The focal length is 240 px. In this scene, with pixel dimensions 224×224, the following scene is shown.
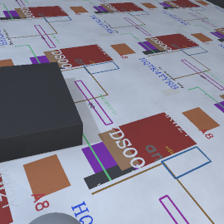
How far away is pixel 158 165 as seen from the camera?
10.98 inches

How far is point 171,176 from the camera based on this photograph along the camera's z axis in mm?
269

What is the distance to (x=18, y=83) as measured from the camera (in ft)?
1.021

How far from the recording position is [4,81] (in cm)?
31.1

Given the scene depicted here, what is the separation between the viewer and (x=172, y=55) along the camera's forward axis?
49.8 centimetres

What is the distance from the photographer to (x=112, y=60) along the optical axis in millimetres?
458

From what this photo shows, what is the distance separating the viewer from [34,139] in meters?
0.257
